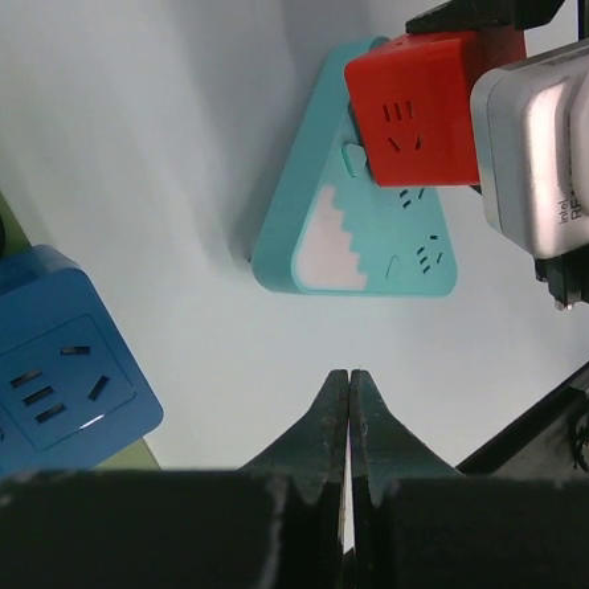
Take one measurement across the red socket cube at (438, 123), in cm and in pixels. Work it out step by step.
Physical span ≈ 5.8 cm
Opposite edges: (432, 34), (443, 184)
Span in pixels = √((443 - 432)² + (184 - 34)²) = 150 px
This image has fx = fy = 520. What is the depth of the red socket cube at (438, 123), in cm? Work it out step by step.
Depth = focal length · physical span / span in pixels = 520 · 5.8 / 150 = 20.1 cm
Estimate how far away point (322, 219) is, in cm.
23.5
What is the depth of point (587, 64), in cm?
11.7
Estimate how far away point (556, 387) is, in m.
0.491
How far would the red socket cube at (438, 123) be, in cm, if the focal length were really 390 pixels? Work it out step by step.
Depth = focal length · physical span / span in pixels = 390 · 5.8 / 150 = 15.1 cm
